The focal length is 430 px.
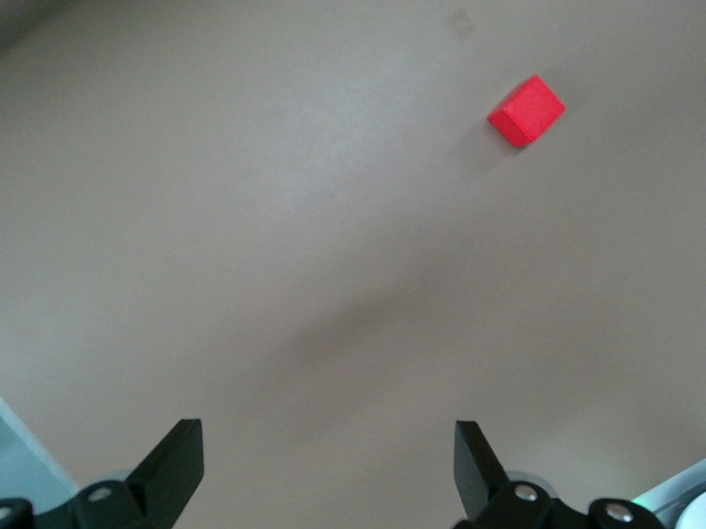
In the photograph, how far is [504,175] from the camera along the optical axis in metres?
0.49

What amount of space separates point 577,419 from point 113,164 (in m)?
0.63

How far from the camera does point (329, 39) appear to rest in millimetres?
451

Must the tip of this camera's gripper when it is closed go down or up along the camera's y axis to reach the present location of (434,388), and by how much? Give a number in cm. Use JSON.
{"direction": "down", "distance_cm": 8.3}

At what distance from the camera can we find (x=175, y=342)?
489 millimetres

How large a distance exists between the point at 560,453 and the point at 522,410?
0.08m

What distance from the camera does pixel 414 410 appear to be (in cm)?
52.2

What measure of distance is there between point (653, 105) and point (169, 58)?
1.766ft

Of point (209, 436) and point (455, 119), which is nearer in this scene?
point (455, 119)

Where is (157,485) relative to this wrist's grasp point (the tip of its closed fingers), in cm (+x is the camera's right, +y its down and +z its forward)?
(-4.5, -0.2, -4.7)

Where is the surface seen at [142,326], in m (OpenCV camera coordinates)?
(-0.243, 0.065, 0.483)

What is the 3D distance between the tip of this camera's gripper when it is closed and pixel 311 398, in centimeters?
36.1

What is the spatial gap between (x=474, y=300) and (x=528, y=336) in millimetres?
84

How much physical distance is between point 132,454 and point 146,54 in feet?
1.48

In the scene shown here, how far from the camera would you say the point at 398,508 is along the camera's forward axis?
0.54 metres

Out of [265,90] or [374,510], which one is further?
[374,510]

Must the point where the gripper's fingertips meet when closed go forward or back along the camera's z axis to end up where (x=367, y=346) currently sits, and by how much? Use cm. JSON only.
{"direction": "forward", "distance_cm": 34.2}

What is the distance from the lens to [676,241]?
1.682ft

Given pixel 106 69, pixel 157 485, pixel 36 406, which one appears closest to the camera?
pixel 157 485

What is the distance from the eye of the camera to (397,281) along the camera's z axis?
496 mm

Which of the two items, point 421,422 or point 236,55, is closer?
point 236,55

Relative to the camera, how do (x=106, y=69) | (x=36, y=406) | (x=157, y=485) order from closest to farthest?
1. (x=157, y=485)
2. (x=106, y=69)
3. (x=36, y=406)

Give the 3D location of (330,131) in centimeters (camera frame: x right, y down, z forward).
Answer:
(-2.8, -15.0, 46.5)

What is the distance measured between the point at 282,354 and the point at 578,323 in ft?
1.18

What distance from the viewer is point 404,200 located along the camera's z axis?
0.48 meters

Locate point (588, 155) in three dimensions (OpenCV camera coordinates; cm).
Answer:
(26.7, -13.1, 48.9)

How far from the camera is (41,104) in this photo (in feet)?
1.45
